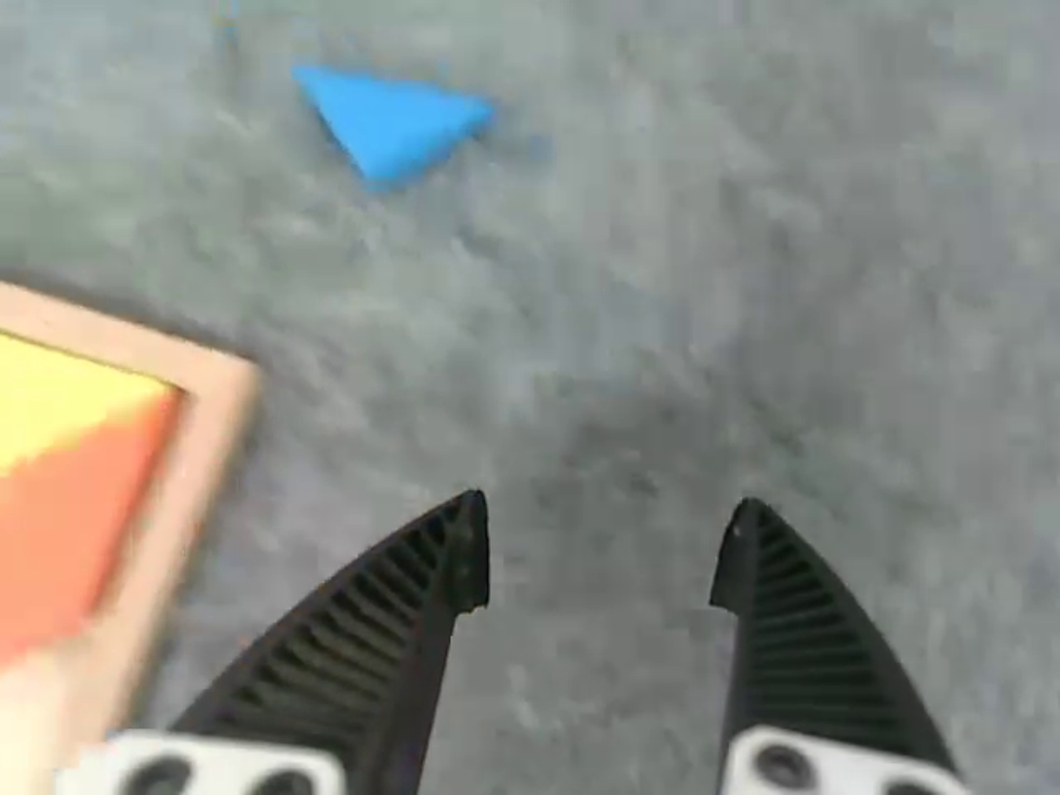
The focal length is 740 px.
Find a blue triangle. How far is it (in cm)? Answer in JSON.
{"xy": [395, 120], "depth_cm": 16.8}
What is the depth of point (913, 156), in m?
0.18
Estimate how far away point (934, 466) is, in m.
0.18
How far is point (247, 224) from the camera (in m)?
0.17
